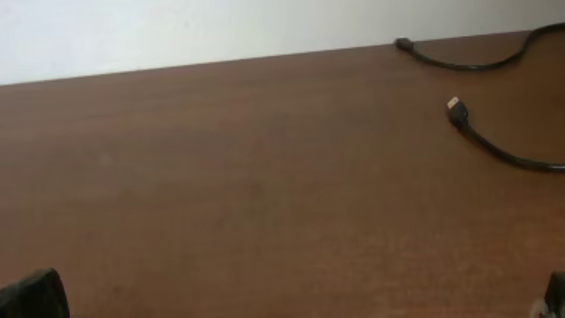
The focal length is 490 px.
(1) distance camera the spot at (249, 3)
Options: 58.2 centimeters | 28.3 centimeters
Solution: 58.2 centimeters
(2) Between the spot at (38, 202) and the spot at (147, 117), which is further from where the shot was taken?
Options: the spot at (38, 202) | the spot at (147, 117)
Solution: the spot at (147, 117)
(3) how far apart the spot at (38, 202) and the spot at (147, 117)
Options: 6.6 centimeters | 14.2 centimeters
Solution: 14.2 centimeters
(4) Is the spot at (181, 315) more distant from the camera than 80 centimeters?
Options: Yes | No
Solution: No
(5) Between the spot at (391, 314) and the spot at (87, 146), what's closest to the camera?
Options: the spot at (87, 146) | the spot at (391, 314)
Solution: the spot at (391, 314)
